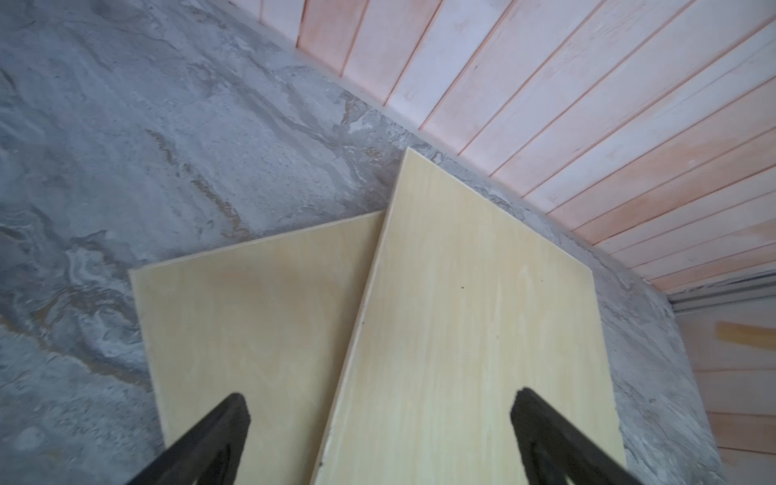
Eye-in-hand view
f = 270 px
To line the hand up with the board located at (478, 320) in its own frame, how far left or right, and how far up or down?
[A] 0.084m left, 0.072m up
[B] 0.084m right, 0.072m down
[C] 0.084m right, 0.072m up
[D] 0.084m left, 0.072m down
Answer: B
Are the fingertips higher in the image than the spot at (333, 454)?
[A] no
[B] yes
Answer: B
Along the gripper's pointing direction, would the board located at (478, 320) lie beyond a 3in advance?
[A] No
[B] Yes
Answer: B
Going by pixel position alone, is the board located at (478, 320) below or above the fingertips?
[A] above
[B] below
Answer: A
